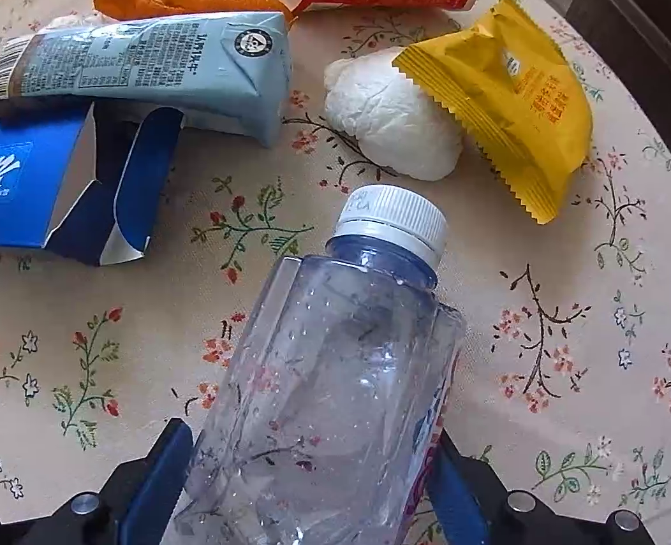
Distance from camera to the surface at (177, 58): does it exceed 0.2 m? no
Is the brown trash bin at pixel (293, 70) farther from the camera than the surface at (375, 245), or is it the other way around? not in this picture
does the floral table at pixel (11, 364) sit further than 0.2 m away from the lens no
